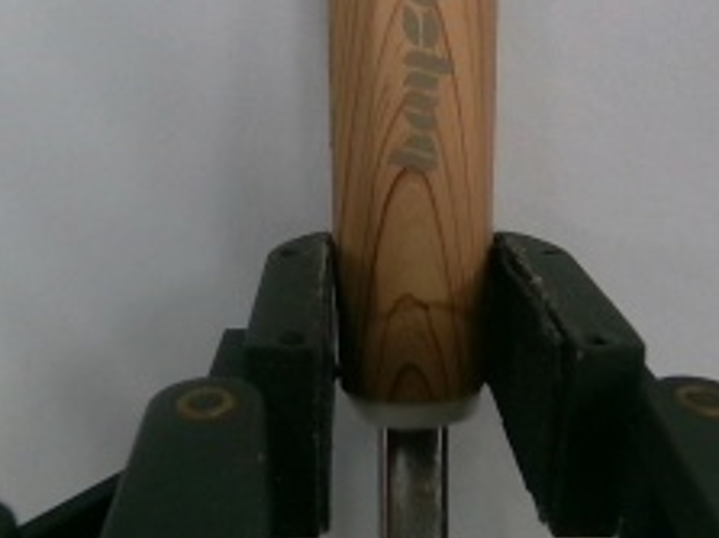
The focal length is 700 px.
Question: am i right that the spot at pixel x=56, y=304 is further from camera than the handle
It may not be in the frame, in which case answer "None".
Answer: Yes

